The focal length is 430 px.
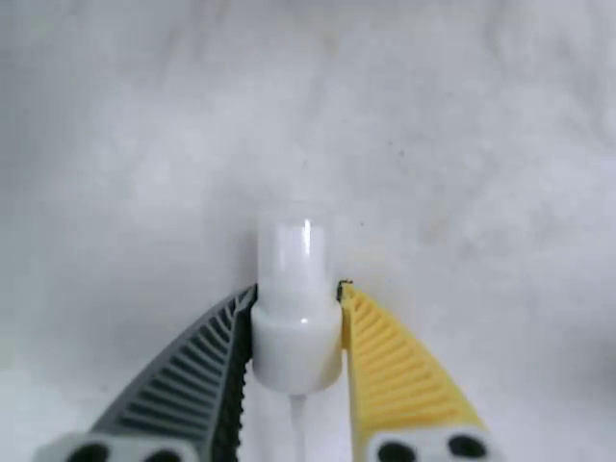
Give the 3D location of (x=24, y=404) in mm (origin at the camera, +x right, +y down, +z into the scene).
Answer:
(-104, 63, 158)

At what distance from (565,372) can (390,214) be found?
0.286ft

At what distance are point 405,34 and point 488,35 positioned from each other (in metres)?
0.024

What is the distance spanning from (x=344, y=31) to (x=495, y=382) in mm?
129

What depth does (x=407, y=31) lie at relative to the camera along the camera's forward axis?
122mm

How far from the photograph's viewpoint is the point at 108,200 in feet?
0.443

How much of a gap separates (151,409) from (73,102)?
3.63 inches

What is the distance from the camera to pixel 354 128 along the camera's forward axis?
0.428 feet

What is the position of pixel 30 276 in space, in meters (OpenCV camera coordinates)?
(-0.090, 0.014, 0.140)

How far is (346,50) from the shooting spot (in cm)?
12.3

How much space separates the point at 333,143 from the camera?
0.132 meters

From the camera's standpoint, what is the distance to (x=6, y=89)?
127mm

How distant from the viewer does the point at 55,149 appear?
0.131m

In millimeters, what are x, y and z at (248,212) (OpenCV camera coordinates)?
(-19, -6, 138)

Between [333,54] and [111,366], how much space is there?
0.415 feet

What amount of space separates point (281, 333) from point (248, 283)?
3.8 centimetres

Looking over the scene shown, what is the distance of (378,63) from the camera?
0.124 meters

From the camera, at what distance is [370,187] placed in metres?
0.136
